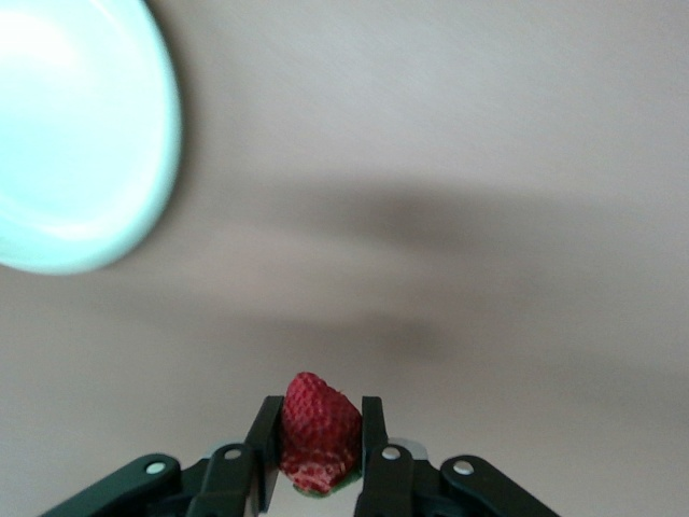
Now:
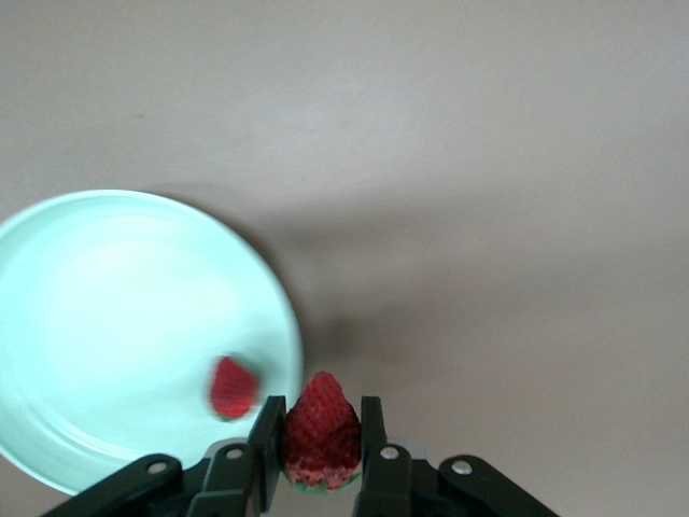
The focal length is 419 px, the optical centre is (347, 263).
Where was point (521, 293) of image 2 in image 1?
[437, 207]
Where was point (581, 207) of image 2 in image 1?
[541, 135]
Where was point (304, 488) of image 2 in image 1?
moved
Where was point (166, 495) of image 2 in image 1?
on the gripper
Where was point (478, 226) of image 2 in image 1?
[417, 110]
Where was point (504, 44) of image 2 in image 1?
out of view
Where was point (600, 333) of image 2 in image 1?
[505, 287]
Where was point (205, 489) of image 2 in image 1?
on the gripper
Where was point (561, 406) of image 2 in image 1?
[434, 347]
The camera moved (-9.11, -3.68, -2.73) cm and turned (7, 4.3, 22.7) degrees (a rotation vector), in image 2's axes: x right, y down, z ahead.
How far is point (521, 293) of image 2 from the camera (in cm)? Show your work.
Match in image 1: (437, 207)
Lens distortion: small
Without the rotation = (437, 207) rotated by (-7, -4.3, -22.7) degrees = (387, 234)
Disparity in x = 387 - 521 = -134 px
Pixels from centre = 387 - 347 = 40 px
Depth = (focal length × move right - pixels from centre × move ahead) / disparity = (419 × (-9.11) - 40 × (-2.73)) / (-134) = (-3817.09 - (-109.2)) / (-134) = -3707.89 / (-134) = 27.7 cm
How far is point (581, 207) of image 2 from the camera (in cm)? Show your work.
Match in image 1: (541, 135)
Lens distortion: small
Without the rotation = (541, 135) rotated by (-7, -4.3, -22.7) degrees = (448, 136)
Disparity in x = 448 - 581 = -133 px
Pixels from centre = 448 - 347 = 101 px
Depth = (focal length × move right - pixels from centre × move ahead) / disparity = (419 × (-9.11) - 101 × (-2.73)) / (-133) = (-3817.09 - (-275.73)) / (-133) = -3541.36 / (-133) = 26.6 cm
